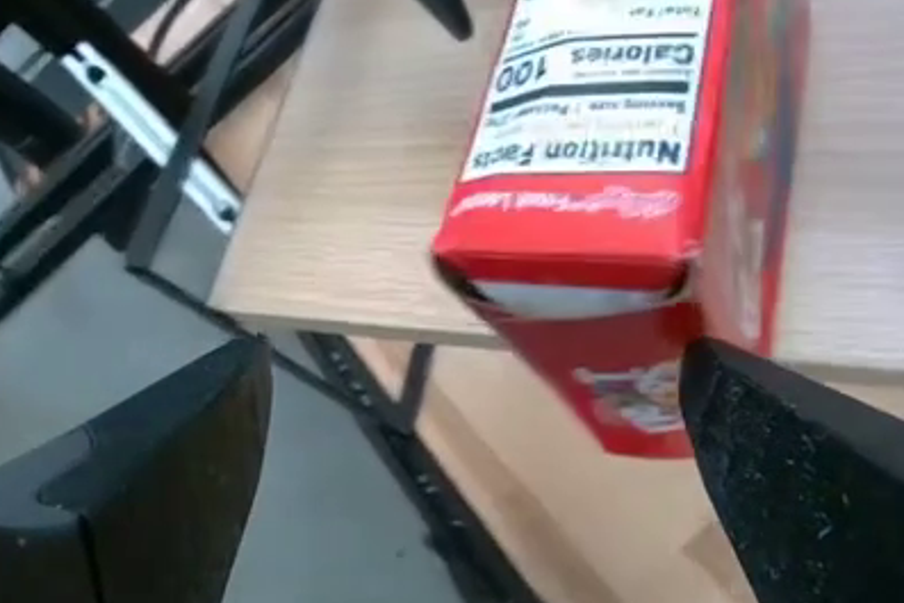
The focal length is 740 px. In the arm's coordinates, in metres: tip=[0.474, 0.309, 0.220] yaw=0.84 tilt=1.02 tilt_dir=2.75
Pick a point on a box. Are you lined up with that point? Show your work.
Box: at (609, 246)
Going straight down, the gripper lands at: (611, 480)
Gap right in the picture ≈ 0.022 m
Gap up in the picture ≈ 0.008 m
Picture right, in the arm's axes = (cos(yaw), sin(yaw)) = (cos(0.84), sin(0.84)) = (0.667, 0.745)
Picture up, in the arm's axes = (-sin(yaw), cos(yaw)) = (-0.745, 0.667)
Move = gap right · picture right + gap up · picture up = 0.022 · (0.667, 0.745) + 0.008 · (-0.745, 0.667) = (0.009, 0.022) m
New position = tip + move = (0.474, 0.309) + (0.009, 0.022) = (0.483, 0.331) m
Length of the move = √(0.009² + 0.022²) = 0.024 m
Lined up (within 0.02 m)? 0.024 ≥ 0.02, so no
